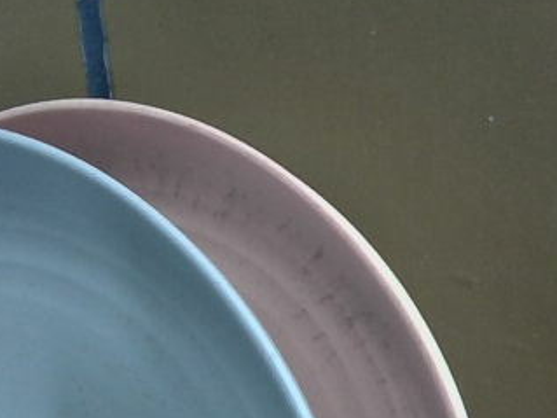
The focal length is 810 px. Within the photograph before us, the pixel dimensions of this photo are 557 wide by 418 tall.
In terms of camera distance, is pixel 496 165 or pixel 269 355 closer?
pixel 269 355

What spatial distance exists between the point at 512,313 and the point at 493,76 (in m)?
0.063

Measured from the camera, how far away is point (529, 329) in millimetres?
206

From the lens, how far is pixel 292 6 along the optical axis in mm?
236

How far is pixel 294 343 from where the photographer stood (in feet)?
0.684

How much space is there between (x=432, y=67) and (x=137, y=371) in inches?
4.38

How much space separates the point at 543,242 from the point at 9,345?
0.450 feet

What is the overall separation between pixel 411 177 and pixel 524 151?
3.1 centimetres

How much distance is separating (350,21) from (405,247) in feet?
0.215

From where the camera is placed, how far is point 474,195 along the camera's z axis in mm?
214

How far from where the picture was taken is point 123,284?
185mm

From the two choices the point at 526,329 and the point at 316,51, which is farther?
the point at 316,51

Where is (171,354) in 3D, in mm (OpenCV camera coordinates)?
(-24, 33, 181)

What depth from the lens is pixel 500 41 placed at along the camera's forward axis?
213 millimetres

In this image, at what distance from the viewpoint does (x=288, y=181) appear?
19.9cm

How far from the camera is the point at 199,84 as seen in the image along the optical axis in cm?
24.7

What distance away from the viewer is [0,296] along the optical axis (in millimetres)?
200

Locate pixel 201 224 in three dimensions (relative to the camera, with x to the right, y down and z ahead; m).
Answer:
(-0.021, 0.004, 0.217)

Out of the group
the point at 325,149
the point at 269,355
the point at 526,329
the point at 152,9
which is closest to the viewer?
the point at 269,355

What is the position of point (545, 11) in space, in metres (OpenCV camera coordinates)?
(0.069, -0.051, 0.209)

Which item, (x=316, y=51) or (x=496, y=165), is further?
(x=316, y=51)

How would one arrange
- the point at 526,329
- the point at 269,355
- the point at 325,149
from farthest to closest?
the point at 325,149 > the point at 526,329 > the point at 269,355

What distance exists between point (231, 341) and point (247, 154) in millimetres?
51
